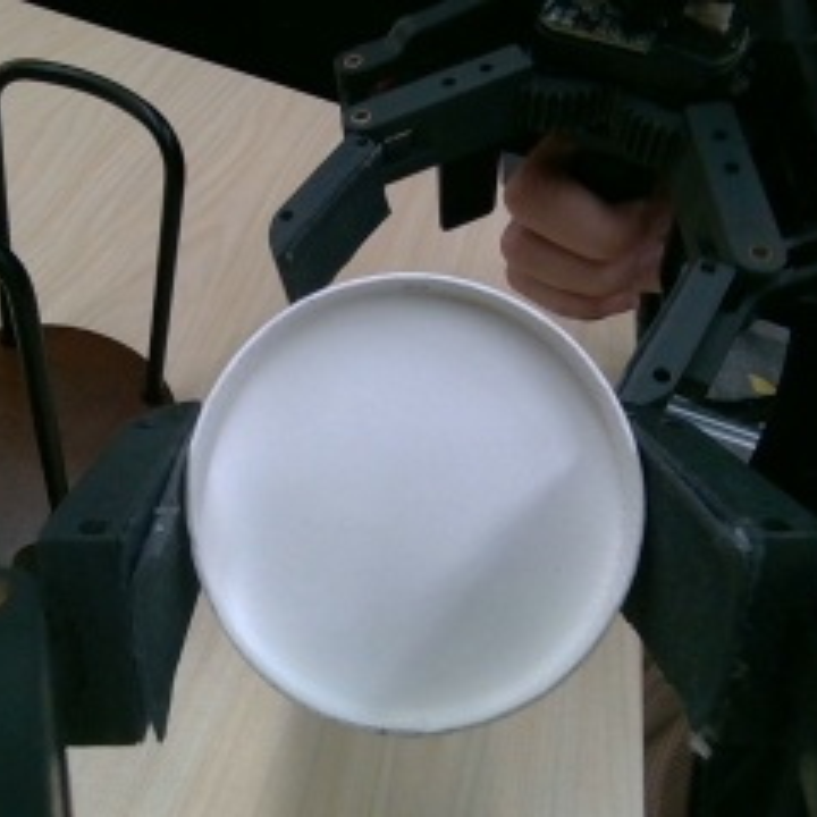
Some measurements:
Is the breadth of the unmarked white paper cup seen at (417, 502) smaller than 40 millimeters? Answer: nope
